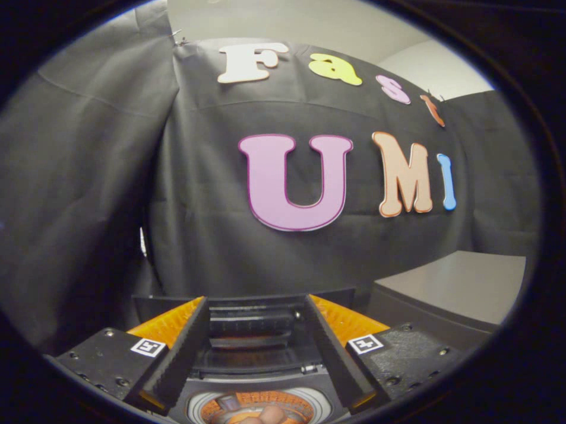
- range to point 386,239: 58 cm
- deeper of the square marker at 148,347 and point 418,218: Point 418,218
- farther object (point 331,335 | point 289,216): Point 289,216
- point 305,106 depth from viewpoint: 53 cm
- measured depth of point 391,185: 58 cm
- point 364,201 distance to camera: 56 cm
